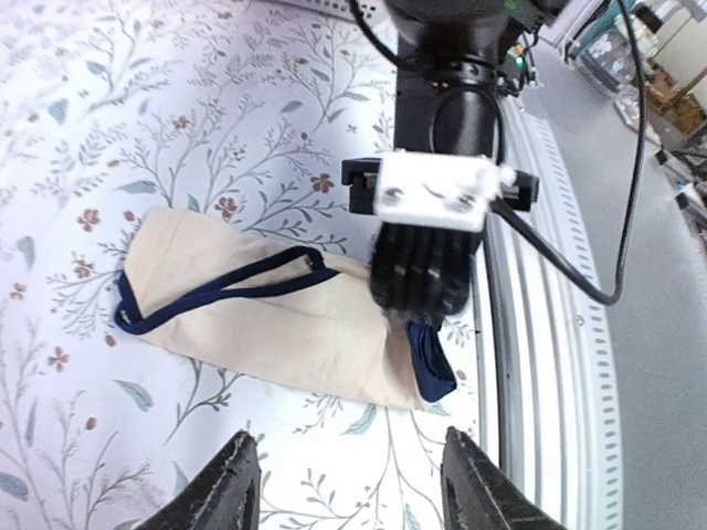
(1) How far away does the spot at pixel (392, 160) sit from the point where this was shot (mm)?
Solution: About 139 millimetres.
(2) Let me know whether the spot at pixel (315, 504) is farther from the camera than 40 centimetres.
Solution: nope
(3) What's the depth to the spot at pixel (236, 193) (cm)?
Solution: The camera is 24.9 centimetres from the spot at pixel (236, 193).
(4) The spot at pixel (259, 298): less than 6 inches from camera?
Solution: nope
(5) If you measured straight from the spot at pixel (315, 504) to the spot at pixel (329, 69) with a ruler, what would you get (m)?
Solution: My estimate is 0.364 metres.
